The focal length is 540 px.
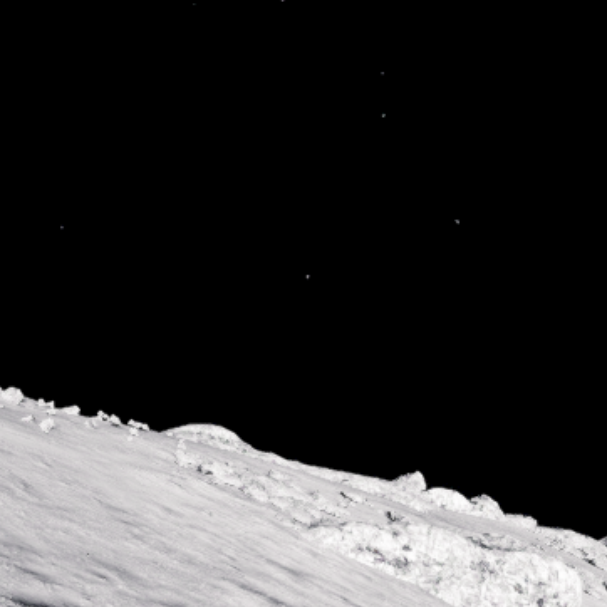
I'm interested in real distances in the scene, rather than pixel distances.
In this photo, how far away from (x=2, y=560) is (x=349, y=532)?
13922 mm

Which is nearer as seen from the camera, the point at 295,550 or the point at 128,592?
the point at 128,592

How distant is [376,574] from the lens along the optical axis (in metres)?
17.4

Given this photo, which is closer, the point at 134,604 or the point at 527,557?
the point at 134,604

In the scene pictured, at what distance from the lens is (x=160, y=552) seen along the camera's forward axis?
10.7m

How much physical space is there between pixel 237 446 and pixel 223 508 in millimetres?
20310

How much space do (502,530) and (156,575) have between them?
37553mm

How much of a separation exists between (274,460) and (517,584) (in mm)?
19812

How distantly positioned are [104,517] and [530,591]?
15.9m

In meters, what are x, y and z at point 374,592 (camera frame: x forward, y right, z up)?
(15.20, 2.05, -8.65)

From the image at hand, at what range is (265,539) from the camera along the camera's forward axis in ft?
52.6

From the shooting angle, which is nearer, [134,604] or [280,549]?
[134,604]

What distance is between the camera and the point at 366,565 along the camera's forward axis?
58.4 ft

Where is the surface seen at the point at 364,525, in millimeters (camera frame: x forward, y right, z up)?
(19335, 2192, -8391)

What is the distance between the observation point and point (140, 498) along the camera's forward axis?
14570mm

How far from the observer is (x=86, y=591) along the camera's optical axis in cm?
725

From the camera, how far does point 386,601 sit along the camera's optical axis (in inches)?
583

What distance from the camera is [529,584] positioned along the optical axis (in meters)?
19.3

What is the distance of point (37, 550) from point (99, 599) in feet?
5.62

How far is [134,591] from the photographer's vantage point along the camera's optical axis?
8103mm

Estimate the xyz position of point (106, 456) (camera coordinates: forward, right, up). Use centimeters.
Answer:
(1816, -710, -562)

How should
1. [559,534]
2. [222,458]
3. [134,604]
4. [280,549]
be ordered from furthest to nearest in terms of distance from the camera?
1. [559,534]
2. [222,458]
3. [280,549]
4. [134,604]

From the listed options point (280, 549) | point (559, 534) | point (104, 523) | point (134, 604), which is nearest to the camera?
point (134, 604)
